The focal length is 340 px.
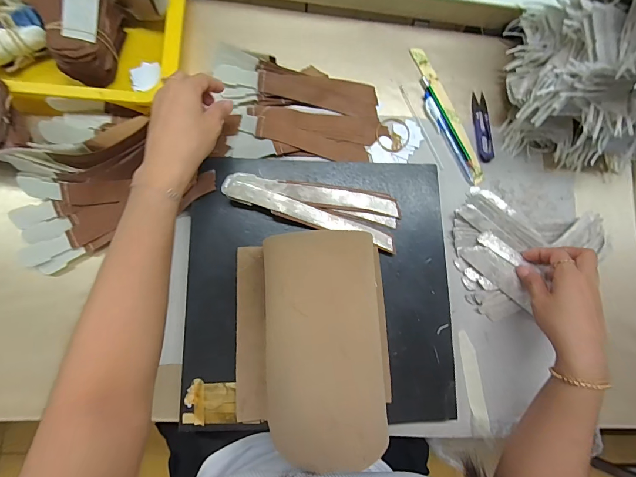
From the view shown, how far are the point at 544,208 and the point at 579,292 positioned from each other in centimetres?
14.7

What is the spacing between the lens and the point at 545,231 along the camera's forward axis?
0.445 m

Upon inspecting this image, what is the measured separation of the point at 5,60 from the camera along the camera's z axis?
1.289 ft

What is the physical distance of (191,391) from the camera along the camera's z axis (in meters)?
0.363

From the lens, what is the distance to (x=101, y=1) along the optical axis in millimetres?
379

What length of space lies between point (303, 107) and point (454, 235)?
10.04 inches

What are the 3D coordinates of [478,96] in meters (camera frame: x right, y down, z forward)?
(0.223, -0.197, 0.469)

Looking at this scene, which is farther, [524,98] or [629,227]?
[629,227]

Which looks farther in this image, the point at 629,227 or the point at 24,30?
the point at 629,227

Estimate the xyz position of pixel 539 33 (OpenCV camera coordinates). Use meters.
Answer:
(0.284, -0.263, 0.432)

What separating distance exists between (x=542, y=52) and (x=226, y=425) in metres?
0.572

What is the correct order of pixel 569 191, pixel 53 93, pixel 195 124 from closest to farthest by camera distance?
pixel 195 124
pixel 53 93
pixel 569 191

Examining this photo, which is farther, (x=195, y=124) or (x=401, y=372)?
(x=401, y=372)

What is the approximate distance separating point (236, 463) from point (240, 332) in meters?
0.138

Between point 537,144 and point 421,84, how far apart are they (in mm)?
181

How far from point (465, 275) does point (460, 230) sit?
58mm

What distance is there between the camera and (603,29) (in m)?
0.335

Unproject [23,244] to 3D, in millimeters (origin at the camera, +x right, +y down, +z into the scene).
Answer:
(-338, 7, 387)

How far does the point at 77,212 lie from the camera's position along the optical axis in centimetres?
38.4

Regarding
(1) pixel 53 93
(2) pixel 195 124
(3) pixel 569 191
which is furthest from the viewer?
(3) pixel 569 191

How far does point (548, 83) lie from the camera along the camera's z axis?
380 mm

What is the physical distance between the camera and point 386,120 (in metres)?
0.449

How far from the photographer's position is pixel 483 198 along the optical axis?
1.407 ft
